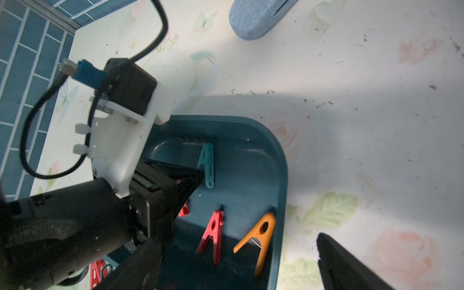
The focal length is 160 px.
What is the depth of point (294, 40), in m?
0.214
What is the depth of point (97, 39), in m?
0.451
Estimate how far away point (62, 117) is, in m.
0.460
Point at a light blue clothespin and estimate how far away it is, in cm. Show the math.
Pixel: (207, 166)
Edge pixels: (205, 143), (205, 182)
Span in the image = 182 - 143 = 39 px
Physical span ≈ 5.1 cm
Depth = focal length × physical span / span in the image = 160 × 5.1 / 39 = 20.9 cm
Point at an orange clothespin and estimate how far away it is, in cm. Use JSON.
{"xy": [260, 230], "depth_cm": 17.7}
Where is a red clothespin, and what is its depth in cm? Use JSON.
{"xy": [213, 233], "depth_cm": 19.7}
